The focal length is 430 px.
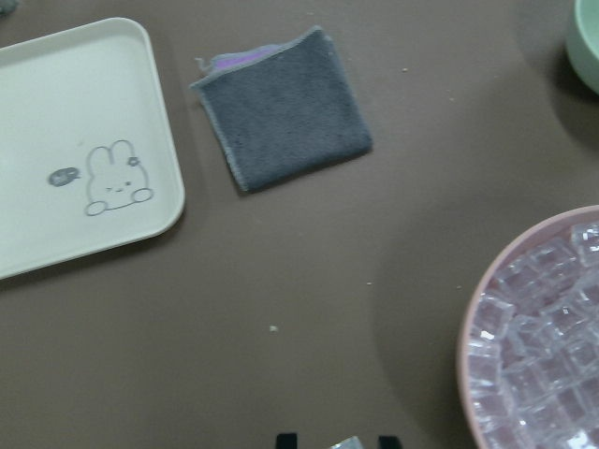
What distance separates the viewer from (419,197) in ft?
1.18

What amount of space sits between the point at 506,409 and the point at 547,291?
7.9 centimetres

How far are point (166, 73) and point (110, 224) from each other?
151 mm

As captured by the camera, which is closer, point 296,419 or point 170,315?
point 296,419

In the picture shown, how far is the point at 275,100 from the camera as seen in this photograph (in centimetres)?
38.0

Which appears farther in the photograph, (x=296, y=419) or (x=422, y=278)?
(x=422, y=278)

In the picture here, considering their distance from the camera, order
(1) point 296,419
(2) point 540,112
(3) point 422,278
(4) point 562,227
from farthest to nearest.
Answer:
(2) point 540,112 > (3) point 422,278 > (1) point 296,419 > (4) point 562,227

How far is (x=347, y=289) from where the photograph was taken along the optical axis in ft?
1.12

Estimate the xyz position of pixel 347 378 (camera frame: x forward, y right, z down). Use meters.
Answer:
(0.325, 0.035, 0.117)

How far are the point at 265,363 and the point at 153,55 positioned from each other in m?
0.29

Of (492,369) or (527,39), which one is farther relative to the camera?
(527,39)

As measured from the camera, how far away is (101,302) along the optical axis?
13.85 inches

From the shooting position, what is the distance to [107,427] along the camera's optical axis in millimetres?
326

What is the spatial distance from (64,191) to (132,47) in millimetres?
151

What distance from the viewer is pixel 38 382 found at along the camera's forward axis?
338 millimetres

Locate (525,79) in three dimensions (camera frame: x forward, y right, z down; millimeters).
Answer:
(381, 198, -127)

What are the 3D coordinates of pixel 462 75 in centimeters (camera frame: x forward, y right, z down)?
(38.5, 14.4, -13.2)

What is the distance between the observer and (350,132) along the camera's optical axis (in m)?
0.36

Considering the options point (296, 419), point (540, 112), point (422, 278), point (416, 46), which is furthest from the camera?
point (416, 46)

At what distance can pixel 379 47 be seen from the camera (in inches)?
15.68

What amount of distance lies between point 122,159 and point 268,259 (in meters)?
0.16

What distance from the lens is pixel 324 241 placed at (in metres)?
0.35

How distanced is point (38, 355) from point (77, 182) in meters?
0.15
